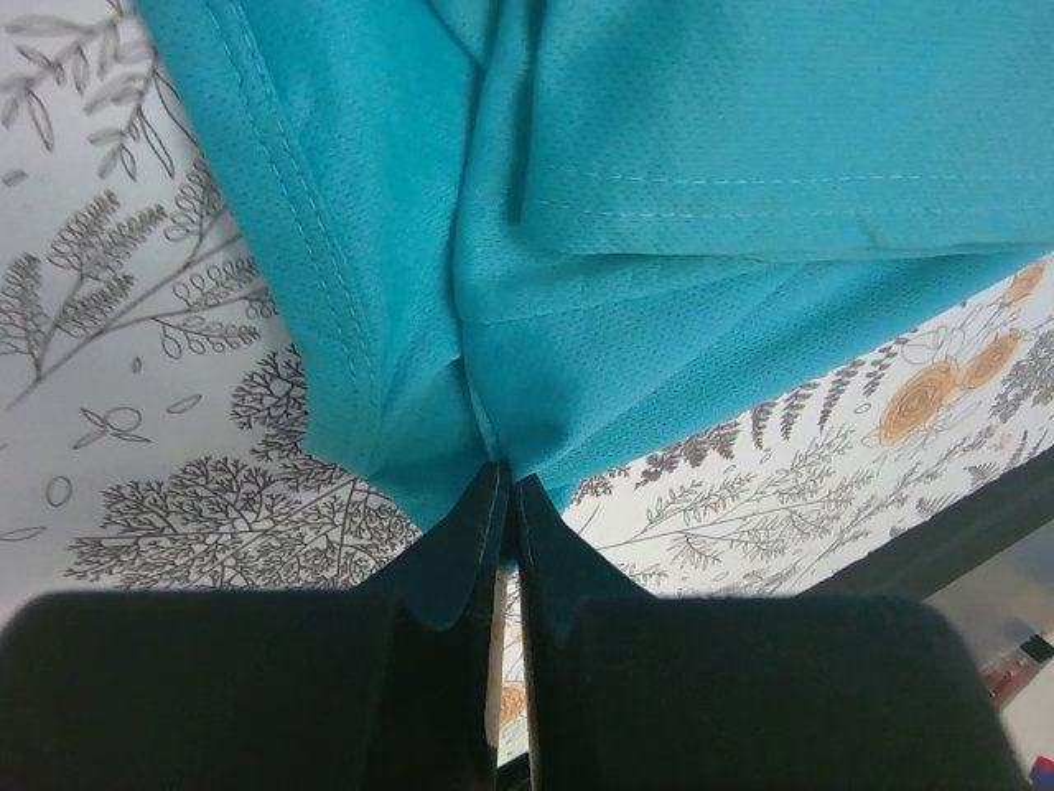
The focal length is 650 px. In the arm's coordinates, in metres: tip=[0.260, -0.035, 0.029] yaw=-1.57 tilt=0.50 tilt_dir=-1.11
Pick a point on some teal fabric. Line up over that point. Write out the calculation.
Teal fabric: at (557, 231)
Going straight down, the gripper lands at: (477, 433)
Gap right in the image ≈ 0.013 m
Gap up in the image ≈ 0.057 m
Image right, in the arm's axes = (cos(yaw), sin(yaw)) = (cos(-1.57), sin(-1.57)) = (0.001, -1.000)
Image up, in the arm's axes = (-sin(yaw), cos(yaw)) = (1.000, 0.001)
Move = gap right * image right + gap up * image up = 0.013 * (0.001, -1.000) + 0.057 * (1.000, 0.001) = (0.057, -0.013) m
Goal = tip + move = (0.260, -0.035) + (0.057, -0.013) = (0.317, -0.048) m
Length of the move = sqrt(0.057^2 + (-0.013)^2) = 0.058 m
Lined up before the move (within 0.02 m)? 0.058 >= 0.02, so no
